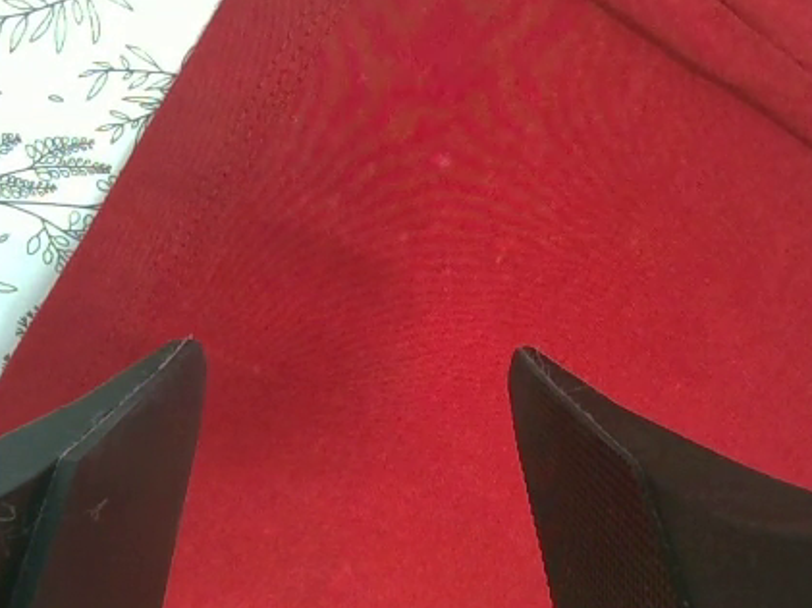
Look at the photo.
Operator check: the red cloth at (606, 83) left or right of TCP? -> For the red cloth at (606, 83), it's right.
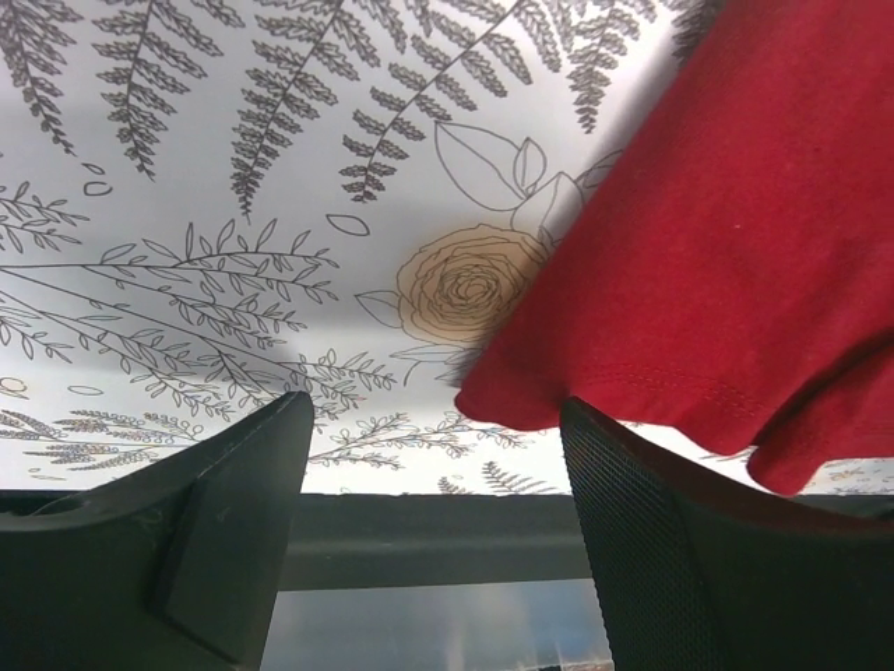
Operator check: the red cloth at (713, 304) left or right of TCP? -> For the red cloth at (713, 304), it's right.
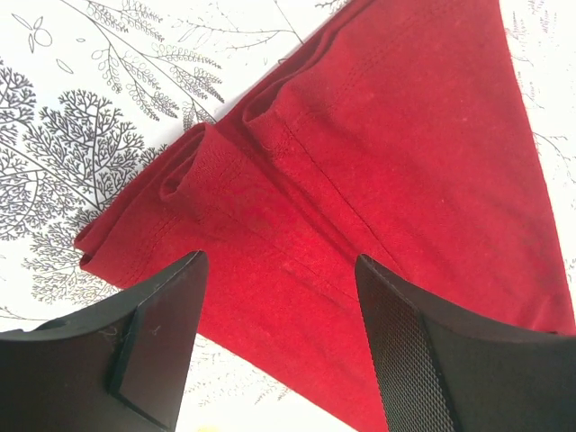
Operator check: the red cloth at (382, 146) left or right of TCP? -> For the red cloth at (382, 146), it's right.
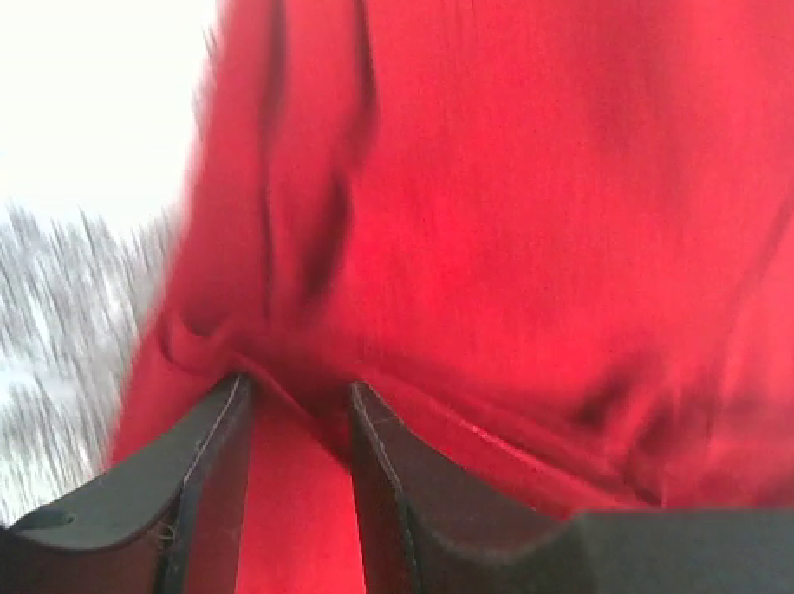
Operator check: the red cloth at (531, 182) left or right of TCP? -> For the red cloth at (531, 182), it's right.
